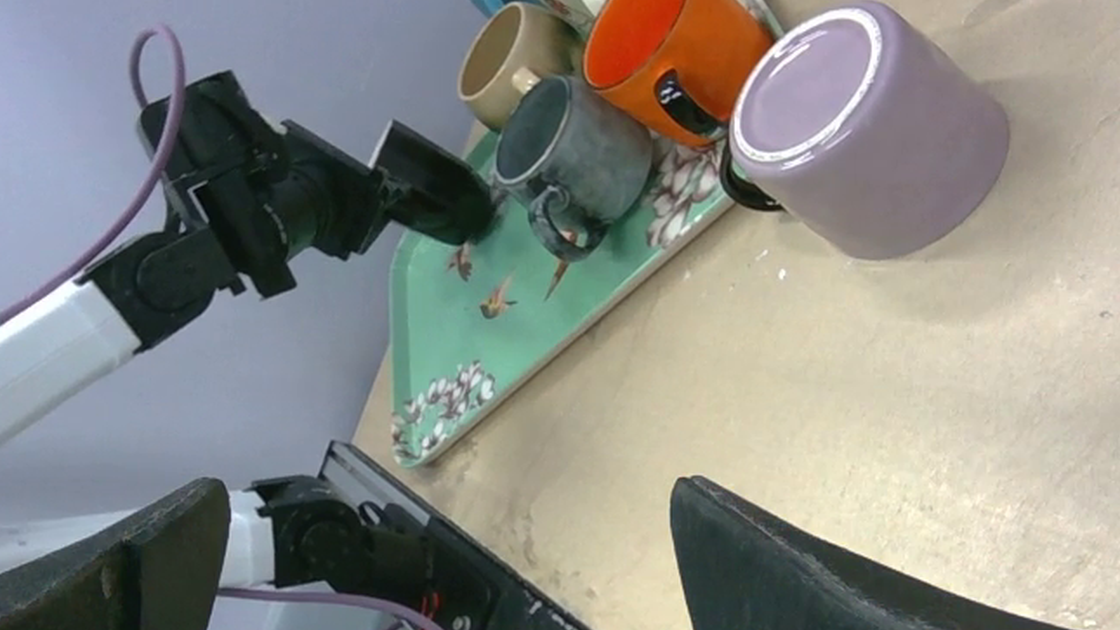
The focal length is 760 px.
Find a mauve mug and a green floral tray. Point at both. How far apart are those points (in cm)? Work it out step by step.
Mauve mug: at (869, 132), depth ≈ 30.1 cm
Green floral tray: at (490, 306), depth ≈ 66.1 cm
Offset across the image ≈ 13.8 cm
Depth offset = 66.1 - 30.1 = 36.0 cm
Total distance = sqrt(offset across the image^2 + depth offset^2) = sqrt(13.8^2 + 36.0^2) = 38.6 cm
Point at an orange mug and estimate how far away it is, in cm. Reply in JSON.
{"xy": [679, 42], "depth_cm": 41.4}
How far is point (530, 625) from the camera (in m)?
0.496
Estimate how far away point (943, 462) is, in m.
0.314
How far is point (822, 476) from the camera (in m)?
0.359
